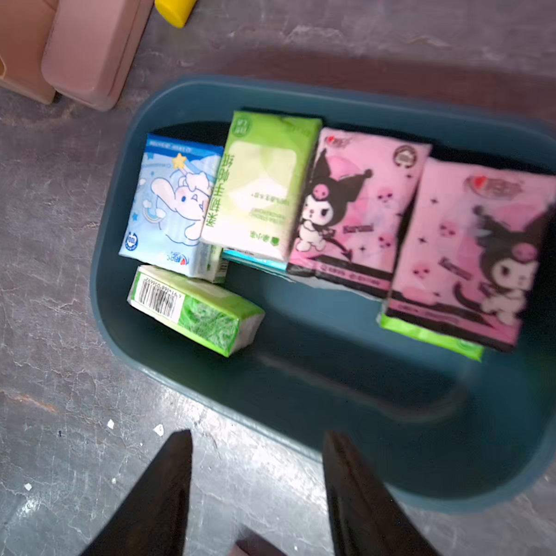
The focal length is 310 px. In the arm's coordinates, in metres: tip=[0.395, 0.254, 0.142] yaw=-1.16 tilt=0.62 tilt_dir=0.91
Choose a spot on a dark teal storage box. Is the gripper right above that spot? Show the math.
Dark teal storage box: at (416, 432)
Going straight down, the gripper lands at: (313, 365)
Error right in the picture: about 0.061 m
Error up in the picture: about -0.029 m
Picture right, in the arm's axes = (cos(yaw), sin(yaw)) = (cos(-1.16), sin(-1.16)) = (0.399, -0.917)
Picture up, in the arm's axes = (-sin(yaw), cos(yaw)) = (0.917, 0.399)
Move = error right * picture right + error up * picture up = 0.061 * (0.399, -0.917) + (-0.029) * (0.917, 0.399) = (-0.002, -0.068) m
New position = tip + move = (0.395, 0.254) + (-0.002, -0.068) = (0.393, 0.186) m
Distance to move = sqrt((-0.002)^2 + (-0.068)^2) = 0.068 m
Lined up (within 0.02 m)? 0.068 >= 0.02, so no
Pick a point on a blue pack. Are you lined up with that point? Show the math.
Blue pack: at (170, 206)
Going straight down, the gripper lands at: (313, 365)
Error right in the picture: about -0.074 m
Error up in the picture: about 0.092 m
Picture right, in the arm's axes = (cos(yaw), sin(yaw)) = (cos(-1.16), sin(-1.16)) = (0.399, -0.917)
Picture up, in the arm's axes = (-sin(yaw), cos(yaw)) = (0.917, 0.399)
Move = error right * picture right + error up * picture up = -0.074 * (0.399, -0.917) + 0.092 * (0.917, 0.399) = (0.055, 0.105) m
New position = tip + move = (0.395, 0.254) + (0.055, 0.105) = (0.450, 0.359) m
Distance to move = sqrt(0.055^2 + 0.105^2) = 0.119 m
Lined up (within 0.02 m)? 0.119 >= 0.02, so no
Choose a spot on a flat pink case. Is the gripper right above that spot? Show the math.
Flat pink case: at (88, 47)
Going straight down, the gripper lands at: (313, 365)
Error right in the picture: about -0.174 m
Error up in the picture: about 0.230 m
Picture right, in the arm's axes = (cos(yaw), sin(yaw)) = (cos(-1.16), sin(-1.16)) = (0.399, -0.917)
Picture up, in the arm's axes = (-sin(yaw), cos(yaw)) = (0.917, 0.399)
Move = error right * picture right + error up * picture up = -0.174 * (0.399, -0.917) + 0.230 * (0.917, 0.399) = (0.141, 0.251) m
New position = tip + move = (0.395, 0.254) + (0.141, 0.251) = (0.536, 0.505) m
Distance to move = sqrt(0.141^2 + 0.251^2) = 0.288 m
Lined up (within 0.02 m)? 0.288 >= 0.02, so no
